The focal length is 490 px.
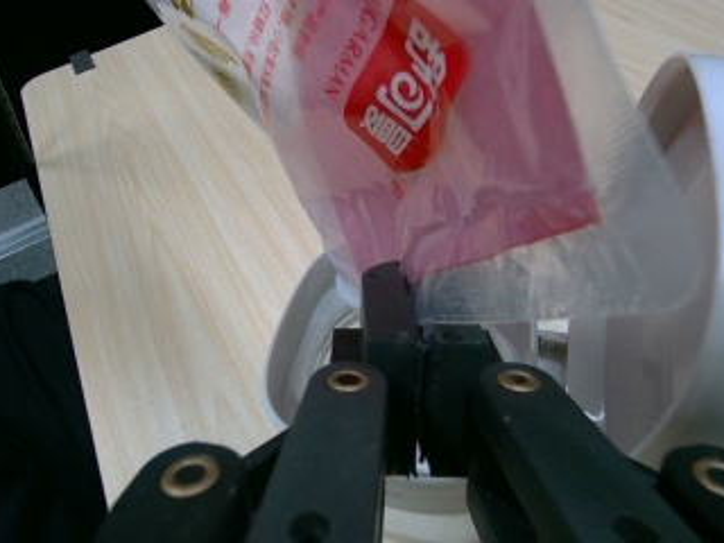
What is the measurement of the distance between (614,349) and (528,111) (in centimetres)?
8.1

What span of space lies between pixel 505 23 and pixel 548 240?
1.26 inches

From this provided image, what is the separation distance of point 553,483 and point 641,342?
7.4 cm

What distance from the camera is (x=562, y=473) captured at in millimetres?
54

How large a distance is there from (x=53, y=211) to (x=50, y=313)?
9.3cm

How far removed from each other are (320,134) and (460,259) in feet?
0.134

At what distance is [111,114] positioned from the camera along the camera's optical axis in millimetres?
440

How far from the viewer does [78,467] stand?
1.107 feet

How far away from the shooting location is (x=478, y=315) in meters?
0.090

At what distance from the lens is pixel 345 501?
0.051 meters

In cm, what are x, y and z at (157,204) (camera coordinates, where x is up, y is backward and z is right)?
(4.8, -35.4, -14.8)

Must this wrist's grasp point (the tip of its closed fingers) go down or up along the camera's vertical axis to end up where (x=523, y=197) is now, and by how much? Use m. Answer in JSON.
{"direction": "up", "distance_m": 0.018}

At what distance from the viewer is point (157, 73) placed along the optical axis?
18.68 inches

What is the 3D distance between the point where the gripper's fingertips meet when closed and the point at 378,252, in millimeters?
16

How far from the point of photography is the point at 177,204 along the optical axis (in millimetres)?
351

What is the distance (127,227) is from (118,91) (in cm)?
19.4

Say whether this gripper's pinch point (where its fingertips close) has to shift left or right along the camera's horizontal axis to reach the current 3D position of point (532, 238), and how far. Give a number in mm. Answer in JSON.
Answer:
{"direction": "right", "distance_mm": 18}

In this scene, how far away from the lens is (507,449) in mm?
62

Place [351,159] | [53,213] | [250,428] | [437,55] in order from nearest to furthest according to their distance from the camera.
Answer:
1. [437,55]
2. [351,159]
3. [250,428]
4. [53,213]

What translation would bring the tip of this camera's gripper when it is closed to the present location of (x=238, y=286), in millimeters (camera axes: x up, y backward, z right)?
(-2, -185, -83)

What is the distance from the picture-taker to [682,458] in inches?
2.24

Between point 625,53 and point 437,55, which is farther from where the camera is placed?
point 625,53

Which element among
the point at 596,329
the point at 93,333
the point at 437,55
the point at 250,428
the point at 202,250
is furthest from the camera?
the point at 202,250

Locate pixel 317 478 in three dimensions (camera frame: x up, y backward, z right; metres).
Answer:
(-0.023, -0.054, -0.005)

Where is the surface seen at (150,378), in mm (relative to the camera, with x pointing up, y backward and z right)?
(-58, -266, -115)

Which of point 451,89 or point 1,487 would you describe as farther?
point 1,487
